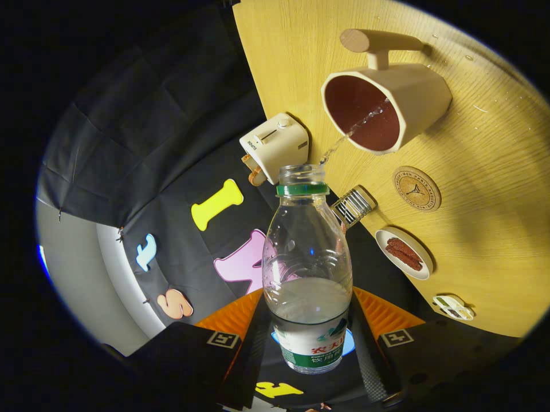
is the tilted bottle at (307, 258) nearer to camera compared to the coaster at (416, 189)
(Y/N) Y
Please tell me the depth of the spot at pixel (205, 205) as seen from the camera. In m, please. 0.871 meters
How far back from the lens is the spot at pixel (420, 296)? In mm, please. 466 millimeters
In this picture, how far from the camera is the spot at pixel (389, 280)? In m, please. 0.526 meters
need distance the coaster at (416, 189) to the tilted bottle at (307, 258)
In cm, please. 24.5 centimeters
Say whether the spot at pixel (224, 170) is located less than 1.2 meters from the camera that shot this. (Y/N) Y
